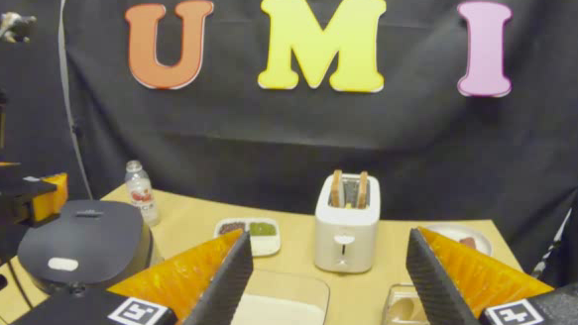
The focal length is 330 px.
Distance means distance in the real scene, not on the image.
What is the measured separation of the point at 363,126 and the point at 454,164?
0.301 metres

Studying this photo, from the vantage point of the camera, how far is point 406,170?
2.867 ft

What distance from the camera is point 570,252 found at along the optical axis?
74.3 centimetres

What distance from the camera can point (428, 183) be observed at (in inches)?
34.42

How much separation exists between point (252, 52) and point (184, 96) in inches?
10.12

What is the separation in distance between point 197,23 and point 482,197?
3.436ft

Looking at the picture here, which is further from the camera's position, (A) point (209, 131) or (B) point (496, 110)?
(A) point (209, 131)

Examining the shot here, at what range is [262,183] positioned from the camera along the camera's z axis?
38.19 inches

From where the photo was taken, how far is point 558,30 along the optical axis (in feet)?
2.004

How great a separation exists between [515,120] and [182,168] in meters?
1.029

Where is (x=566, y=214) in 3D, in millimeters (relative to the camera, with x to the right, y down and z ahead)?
(948, 266, 795)

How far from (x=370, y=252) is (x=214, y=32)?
76.6 cm

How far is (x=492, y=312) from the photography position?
68 mm

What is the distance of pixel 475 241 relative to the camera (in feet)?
2.124

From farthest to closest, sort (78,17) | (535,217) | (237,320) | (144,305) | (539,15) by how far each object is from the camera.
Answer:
1. (535,217)
2. (78,17)
3. (539,15)
4. (237,320)
5. (144,305)

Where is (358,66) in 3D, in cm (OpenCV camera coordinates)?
(18.8, -29.5, 82.2)

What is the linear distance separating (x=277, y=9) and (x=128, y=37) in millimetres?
475

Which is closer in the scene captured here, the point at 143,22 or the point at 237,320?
the point at 237,320

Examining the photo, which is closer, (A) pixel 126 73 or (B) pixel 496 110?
(B) pixel 496 110

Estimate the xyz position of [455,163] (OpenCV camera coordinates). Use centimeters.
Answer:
(47.7, 1.9, 83.5)

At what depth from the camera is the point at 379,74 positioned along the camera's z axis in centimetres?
81.5

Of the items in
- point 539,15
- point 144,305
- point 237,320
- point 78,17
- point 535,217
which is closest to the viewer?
point 144,305

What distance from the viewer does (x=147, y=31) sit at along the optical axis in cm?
83.0
